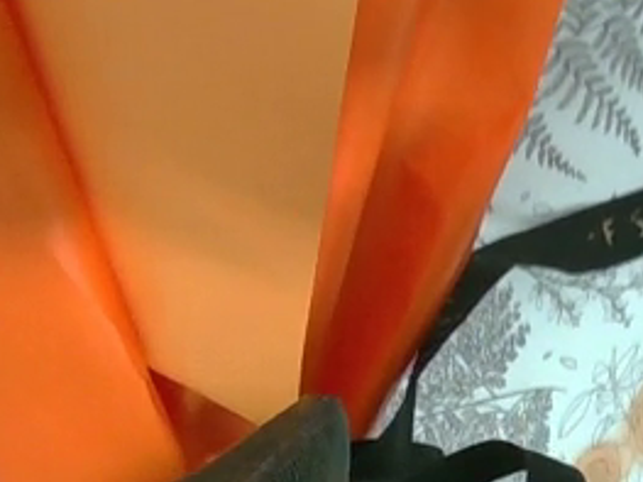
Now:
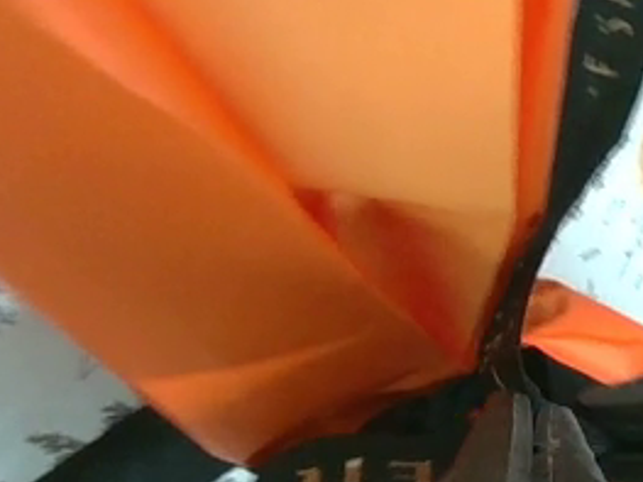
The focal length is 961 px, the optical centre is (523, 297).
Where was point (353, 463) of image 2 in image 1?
out of view
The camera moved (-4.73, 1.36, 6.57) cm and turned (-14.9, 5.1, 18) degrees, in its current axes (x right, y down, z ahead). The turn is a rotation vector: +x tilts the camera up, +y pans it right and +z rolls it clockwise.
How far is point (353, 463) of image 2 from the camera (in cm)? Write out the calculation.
In image 1: out of view, so can't triangulate
Depth ≈ 15.3 cm
